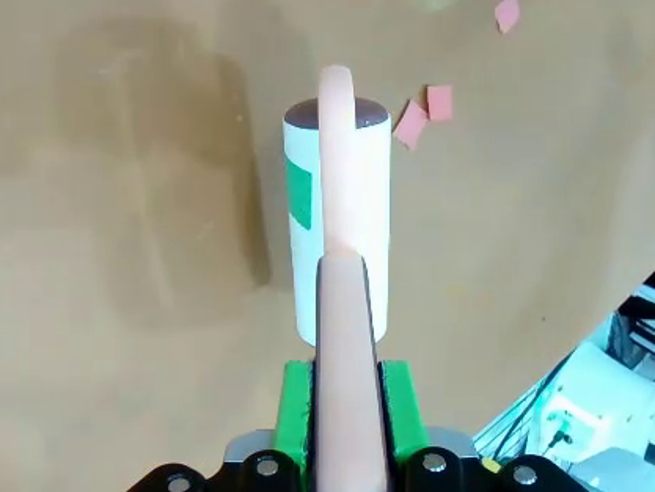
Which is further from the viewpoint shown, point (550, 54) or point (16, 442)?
point (550, 54)

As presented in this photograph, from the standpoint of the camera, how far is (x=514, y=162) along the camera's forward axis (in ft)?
1.275

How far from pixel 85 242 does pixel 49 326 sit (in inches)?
1.53

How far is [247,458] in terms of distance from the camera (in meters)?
0.111

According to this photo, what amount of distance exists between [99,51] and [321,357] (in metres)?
0.144

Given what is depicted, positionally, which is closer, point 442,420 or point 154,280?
point 154,280

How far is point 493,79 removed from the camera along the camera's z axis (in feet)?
1.134

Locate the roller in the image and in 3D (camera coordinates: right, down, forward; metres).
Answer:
(336,227), at (0.003, -0.006, 0.170)

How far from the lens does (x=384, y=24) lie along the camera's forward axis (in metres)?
0.277

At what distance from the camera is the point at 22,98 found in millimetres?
184

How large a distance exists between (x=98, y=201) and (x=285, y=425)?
0.450 feet

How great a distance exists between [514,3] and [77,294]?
30.9 cm

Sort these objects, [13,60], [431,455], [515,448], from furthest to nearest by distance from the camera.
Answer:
[515,448] → [13,60] → [431,455]

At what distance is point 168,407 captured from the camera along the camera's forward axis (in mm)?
269

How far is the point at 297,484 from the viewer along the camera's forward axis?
0.104 m

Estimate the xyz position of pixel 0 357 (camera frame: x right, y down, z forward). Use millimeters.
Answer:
(-136, 46, 207)

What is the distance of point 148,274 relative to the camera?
0.791 ft

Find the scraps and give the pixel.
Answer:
(423, 115)

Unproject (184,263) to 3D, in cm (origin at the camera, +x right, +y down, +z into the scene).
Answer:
(-6.4, 0.8, 25.1)
